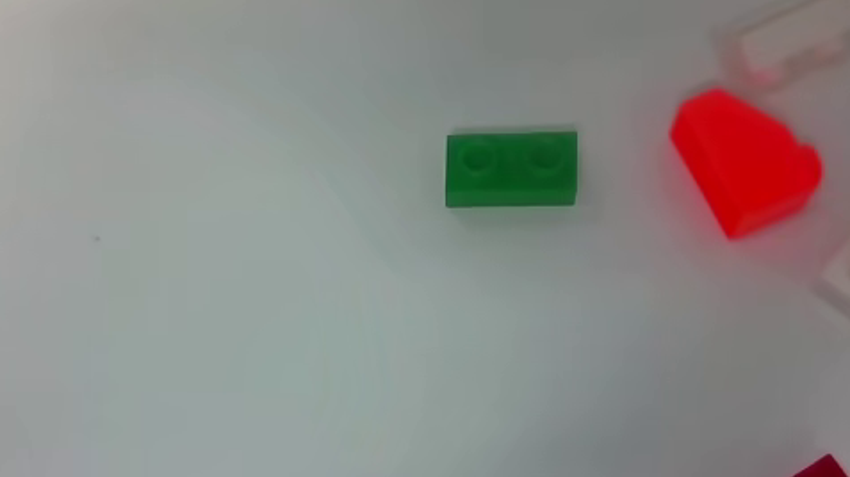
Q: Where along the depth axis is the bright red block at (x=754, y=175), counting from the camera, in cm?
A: That's 24.7 centimeters.
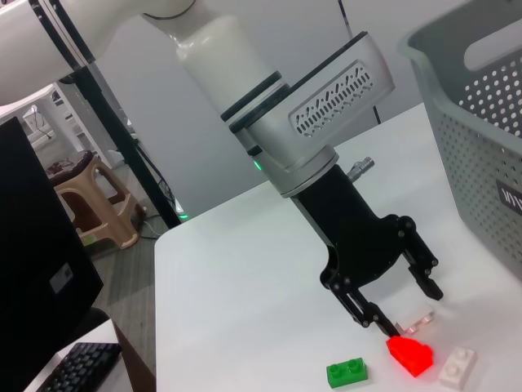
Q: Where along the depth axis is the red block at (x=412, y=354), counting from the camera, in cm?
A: That's 38.9 centimeters.
